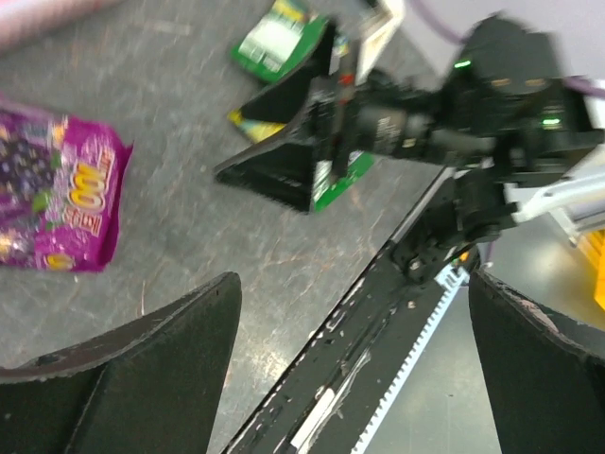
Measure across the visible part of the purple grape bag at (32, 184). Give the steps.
Physical size ≈ 13.5 cm
Opposite edges: (22, 266), (42, 110)
Apparent size = sqrt((42 - 22)^2 + (266 - 110)^2) = 157 px
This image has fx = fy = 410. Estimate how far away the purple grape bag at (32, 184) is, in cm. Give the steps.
Depth = focal length * physical size / apparent size = 410 * 13.5 / 157 = 35.3 cm
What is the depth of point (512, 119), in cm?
27.6
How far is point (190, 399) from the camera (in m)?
0.103
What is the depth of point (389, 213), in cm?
58.9
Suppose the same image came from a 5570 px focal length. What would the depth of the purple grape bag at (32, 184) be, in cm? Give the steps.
Depth = focal length * physical size / apparent size = 5570 * 13.5 / 157 = 478.9 cm
